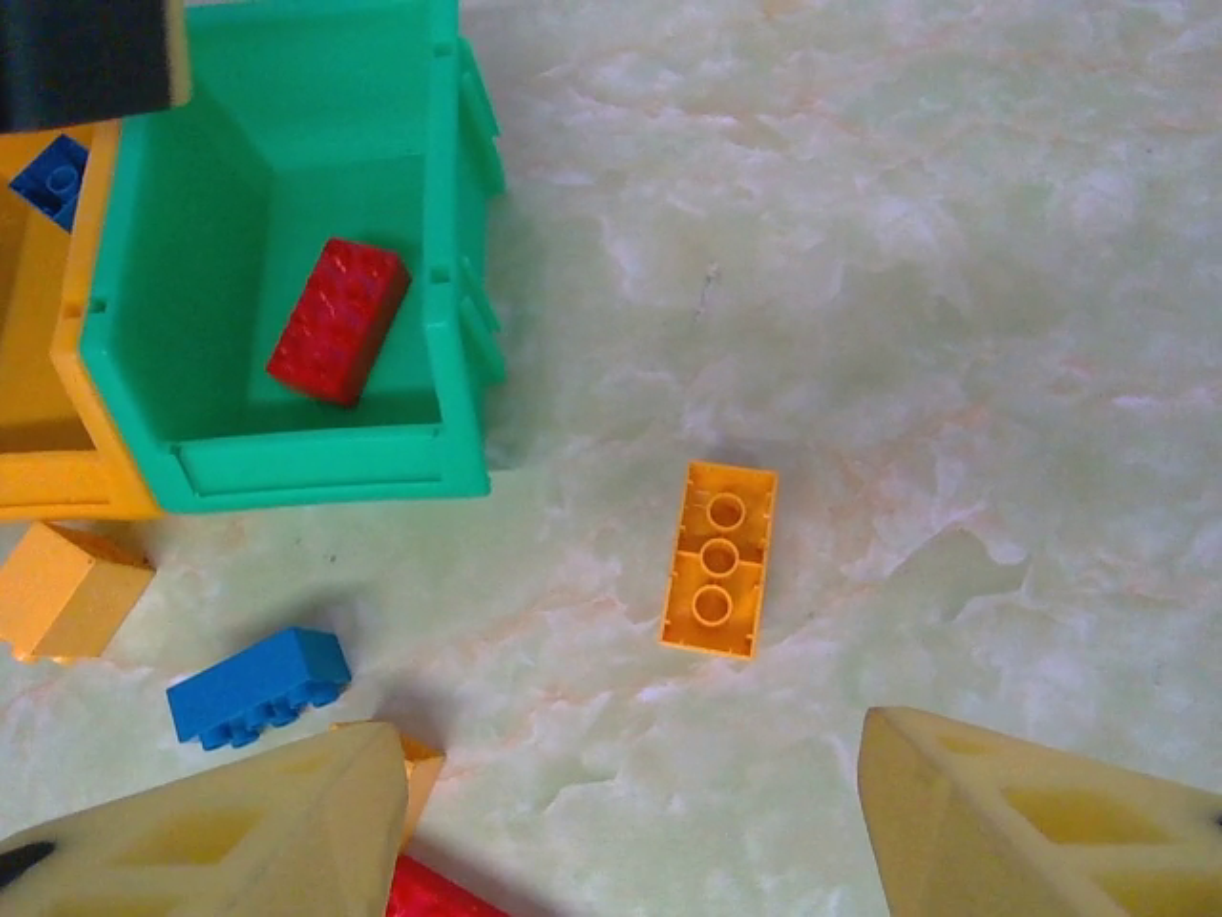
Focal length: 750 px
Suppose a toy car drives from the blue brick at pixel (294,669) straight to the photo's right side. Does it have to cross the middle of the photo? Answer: Yes.
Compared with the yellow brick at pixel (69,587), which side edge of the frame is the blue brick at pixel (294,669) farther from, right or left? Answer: Left.
